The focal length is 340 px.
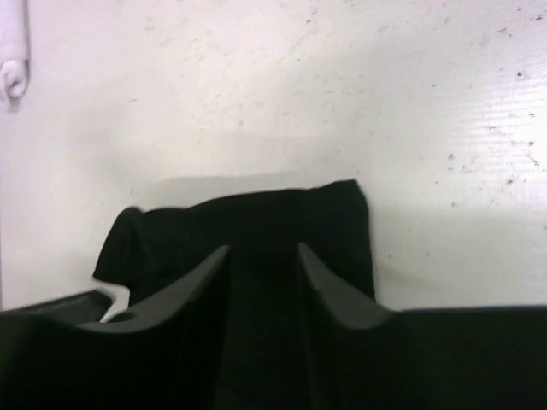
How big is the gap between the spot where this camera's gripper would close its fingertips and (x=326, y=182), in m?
0.071

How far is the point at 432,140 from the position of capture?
0.165 m

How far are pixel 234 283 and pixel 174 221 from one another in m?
0.064

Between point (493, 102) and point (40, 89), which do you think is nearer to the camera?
point (493, 102)

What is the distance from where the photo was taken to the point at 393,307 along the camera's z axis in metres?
0.180

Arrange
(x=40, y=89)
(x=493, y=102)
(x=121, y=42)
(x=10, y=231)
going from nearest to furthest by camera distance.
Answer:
1. (x=493, y=102)
2. (x=121, y=42)
3. (x=40, y=89)
4. (x=10, y=231)

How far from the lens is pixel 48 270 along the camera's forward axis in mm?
441

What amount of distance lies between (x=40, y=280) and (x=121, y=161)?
10.24 inches

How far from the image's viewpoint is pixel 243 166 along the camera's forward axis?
237 millimetres

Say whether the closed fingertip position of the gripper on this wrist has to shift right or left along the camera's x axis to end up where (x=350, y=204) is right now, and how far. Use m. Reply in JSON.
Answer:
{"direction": "right", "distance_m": 0.047}

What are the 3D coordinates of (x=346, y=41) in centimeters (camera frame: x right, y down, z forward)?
(4.1, -9.5, 19.0)

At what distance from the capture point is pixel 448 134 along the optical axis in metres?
0.162

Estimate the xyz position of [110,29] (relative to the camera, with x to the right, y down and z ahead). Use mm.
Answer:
(-165, -179, 333)

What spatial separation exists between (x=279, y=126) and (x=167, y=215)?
0.105 meters

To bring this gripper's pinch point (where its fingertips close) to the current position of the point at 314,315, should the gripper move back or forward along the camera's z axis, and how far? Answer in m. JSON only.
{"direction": "back", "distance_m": 0.057}

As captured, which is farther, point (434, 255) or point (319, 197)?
point (319, 197)

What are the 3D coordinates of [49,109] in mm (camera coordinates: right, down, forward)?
(-286, -125, 423)

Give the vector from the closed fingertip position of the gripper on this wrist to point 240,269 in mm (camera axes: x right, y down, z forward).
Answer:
(-17, 21, 70)

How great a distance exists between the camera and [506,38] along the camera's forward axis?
5.78 inches

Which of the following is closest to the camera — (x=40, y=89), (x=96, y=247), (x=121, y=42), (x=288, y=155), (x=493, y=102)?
(x=493, y=102)

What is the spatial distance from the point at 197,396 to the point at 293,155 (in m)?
0.153

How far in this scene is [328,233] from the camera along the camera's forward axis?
191 mm

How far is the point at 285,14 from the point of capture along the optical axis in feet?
0.699

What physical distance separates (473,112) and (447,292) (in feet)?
0.285

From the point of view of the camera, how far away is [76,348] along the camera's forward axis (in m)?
0.042

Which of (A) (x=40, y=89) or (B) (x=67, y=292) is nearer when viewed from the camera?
(B) (x=67, y=292)

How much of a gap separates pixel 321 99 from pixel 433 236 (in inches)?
3.92
